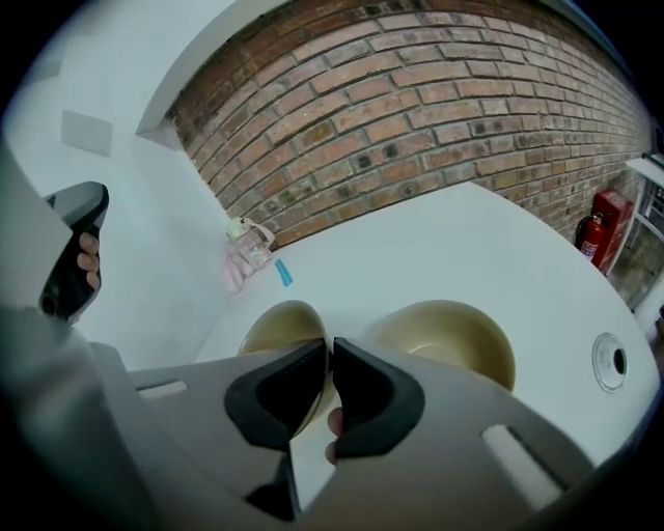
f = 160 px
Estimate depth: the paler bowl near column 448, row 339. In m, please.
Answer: 0.121
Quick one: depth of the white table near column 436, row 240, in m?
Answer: 0.256
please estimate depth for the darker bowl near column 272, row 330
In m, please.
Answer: 0.144
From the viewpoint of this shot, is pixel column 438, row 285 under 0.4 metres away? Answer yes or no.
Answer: yes
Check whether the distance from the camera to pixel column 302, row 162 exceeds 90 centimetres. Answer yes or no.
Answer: no
